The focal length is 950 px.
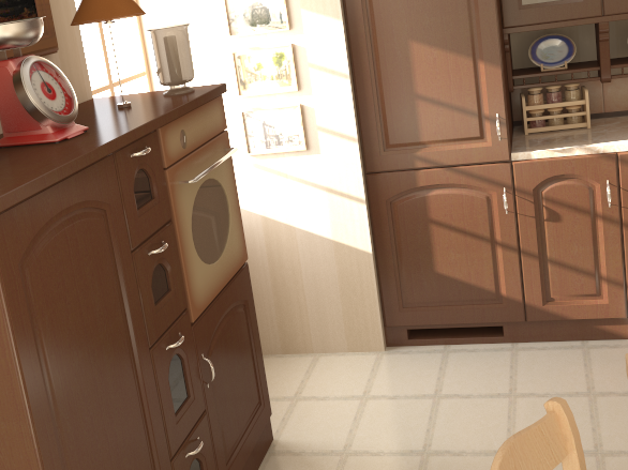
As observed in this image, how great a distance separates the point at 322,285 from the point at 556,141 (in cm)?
117

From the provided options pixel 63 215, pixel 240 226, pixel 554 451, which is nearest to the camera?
pixel 554 451

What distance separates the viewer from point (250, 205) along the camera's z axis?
4.17 m

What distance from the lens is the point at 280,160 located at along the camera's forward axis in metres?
4.07

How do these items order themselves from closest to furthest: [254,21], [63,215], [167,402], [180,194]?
[63,215]
[167,402]
[180,194]
[254,21]

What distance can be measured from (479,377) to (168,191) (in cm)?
172

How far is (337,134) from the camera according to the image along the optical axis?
3.99 m

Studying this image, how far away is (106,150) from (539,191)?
2160 mm

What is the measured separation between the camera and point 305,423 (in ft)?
12.1

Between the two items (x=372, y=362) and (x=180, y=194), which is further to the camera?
(x=372, y=362)

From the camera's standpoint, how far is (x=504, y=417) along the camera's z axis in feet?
11.6

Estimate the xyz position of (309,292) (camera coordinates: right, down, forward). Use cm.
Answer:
(-2, 26, 423)

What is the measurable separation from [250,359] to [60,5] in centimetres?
139

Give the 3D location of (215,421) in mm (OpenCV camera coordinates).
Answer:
(-308, 582, 2989)

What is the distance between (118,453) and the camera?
2.33m

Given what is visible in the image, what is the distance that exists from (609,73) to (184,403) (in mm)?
2388

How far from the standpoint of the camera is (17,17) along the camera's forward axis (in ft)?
9.32

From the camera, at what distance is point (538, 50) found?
420cm

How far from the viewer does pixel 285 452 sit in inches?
137

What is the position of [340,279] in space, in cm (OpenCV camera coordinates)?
(11, 20, 418)

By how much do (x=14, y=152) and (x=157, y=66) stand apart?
0.83 meters

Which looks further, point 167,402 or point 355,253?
point 355,253

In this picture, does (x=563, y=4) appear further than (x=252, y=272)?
No
